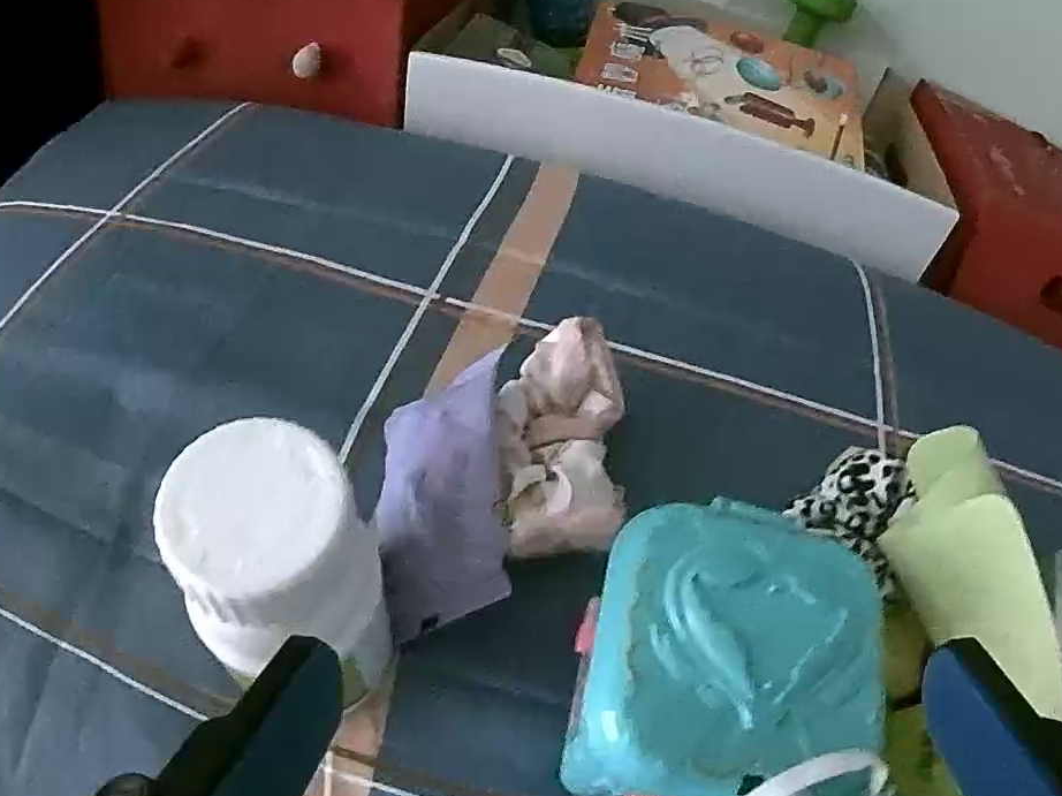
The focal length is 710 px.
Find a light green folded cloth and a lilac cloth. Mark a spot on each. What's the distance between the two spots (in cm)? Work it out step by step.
Light green folded cloth: pixel (972, 563), depth ≈ 21.6 cm
Lilac cloth: pixel (448, 506), depth ≈ 23.2 cm
Difference across the image ≈ 17.7 cm
Depth difference = 23.2 - 21.6 = 1.6 cm
Distance = √(difference across the image² + depth difference²) = √(17.7² + 1.6²) = 17.8 cm
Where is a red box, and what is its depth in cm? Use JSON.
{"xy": [1059, 241], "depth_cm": 51.7}
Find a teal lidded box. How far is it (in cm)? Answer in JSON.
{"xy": [730, 650], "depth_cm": 17.1}
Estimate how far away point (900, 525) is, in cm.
23.3
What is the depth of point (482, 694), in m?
0.23
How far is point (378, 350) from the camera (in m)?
0.31
